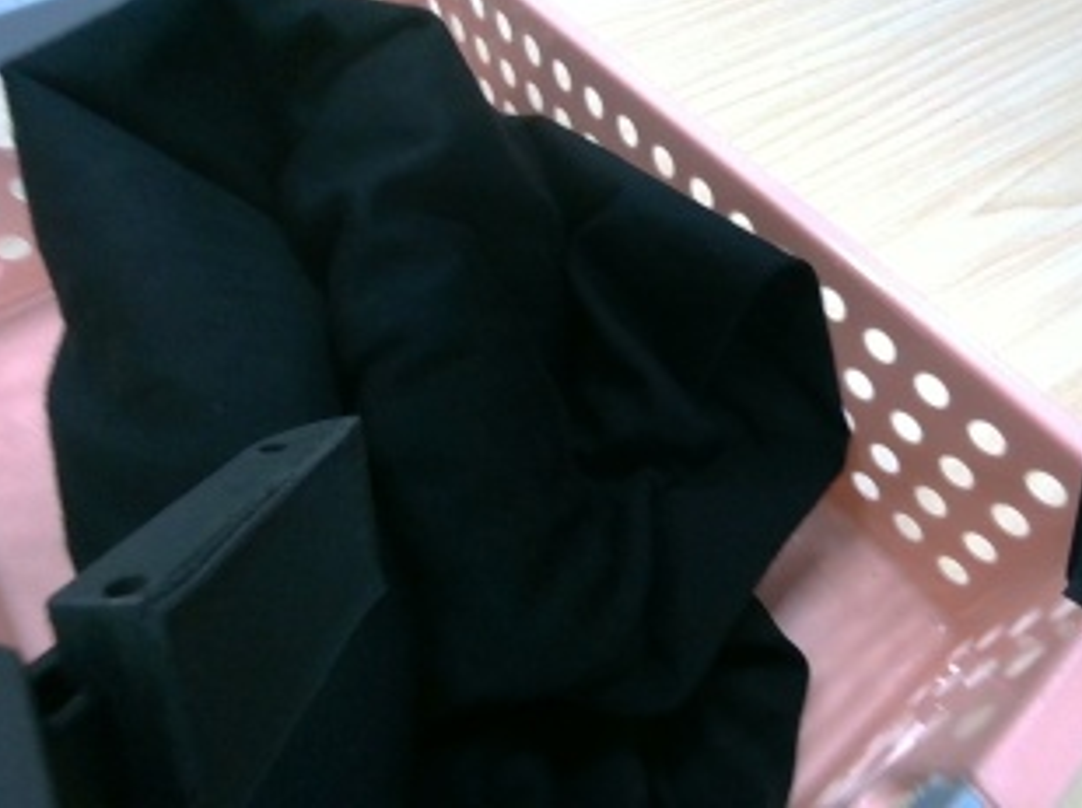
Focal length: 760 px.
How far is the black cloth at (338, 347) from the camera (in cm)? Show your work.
True size ~ 19.6 cm
Edges: (18, 133), (798, 655)
Size in pixels = sqrt((798 - 18)**2 + (655 - 133)**2) = 939 px
Depth = focal length * true size / size in pixels = 760 * 19.6 / 939 = 15.9 cm
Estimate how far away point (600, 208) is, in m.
0.190
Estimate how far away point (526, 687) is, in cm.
13.6
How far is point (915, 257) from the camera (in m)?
0.277
